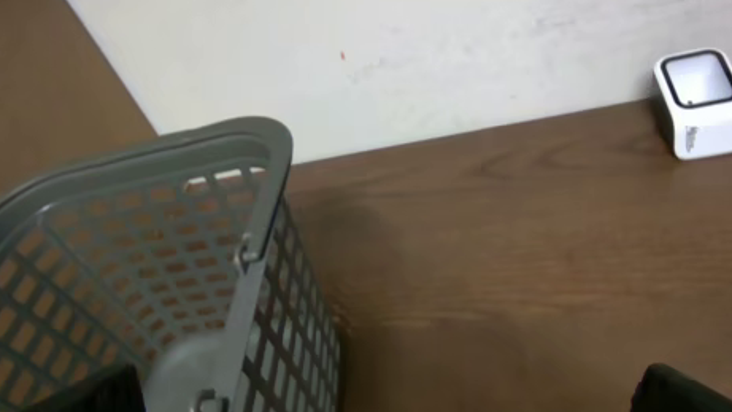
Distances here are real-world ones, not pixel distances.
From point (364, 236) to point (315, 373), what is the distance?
11.44 inches

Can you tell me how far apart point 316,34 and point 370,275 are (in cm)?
34.3

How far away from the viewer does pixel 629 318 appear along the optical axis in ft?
1.654

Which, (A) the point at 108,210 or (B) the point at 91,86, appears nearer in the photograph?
(A) the point at 108,210

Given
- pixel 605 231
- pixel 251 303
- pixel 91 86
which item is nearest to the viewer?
pixel 251 303

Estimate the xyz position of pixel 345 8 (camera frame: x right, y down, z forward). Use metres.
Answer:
(-0.027, -0.265, 0.696)

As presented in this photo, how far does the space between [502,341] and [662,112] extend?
0.372 m

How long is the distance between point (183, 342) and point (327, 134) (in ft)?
1.255

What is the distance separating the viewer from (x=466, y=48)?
2.351 feet

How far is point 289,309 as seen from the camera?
1.232 ft

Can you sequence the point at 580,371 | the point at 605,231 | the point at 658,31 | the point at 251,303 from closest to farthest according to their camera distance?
the point at 251,303, the point at 580,371, the point at 605,231, the point at 658,31

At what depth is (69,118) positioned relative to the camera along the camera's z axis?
68.1 cm

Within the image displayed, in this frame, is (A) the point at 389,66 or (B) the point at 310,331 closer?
(B) the point at 310,331

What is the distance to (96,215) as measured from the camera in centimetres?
49.3

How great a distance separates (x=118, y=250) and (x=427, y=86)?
18.49 inches

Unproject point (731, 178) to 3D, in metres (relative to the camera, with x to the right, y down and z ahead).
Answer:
(0.430, -0.032, 0.588)

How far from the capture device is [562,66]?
0.721 metres

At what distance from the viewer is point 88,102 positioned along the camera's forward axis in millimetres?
715

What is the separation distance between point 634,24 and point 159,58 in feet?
2.188

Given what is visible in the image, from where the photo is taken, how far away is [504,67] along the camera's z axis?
0.731m

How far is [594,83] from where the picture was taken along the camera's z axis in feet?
2.403

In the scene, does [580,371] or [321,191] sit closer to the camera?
[580,371]

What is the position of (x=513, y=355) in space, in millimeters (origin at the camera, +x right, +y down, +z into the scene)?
(149, 150, 513)
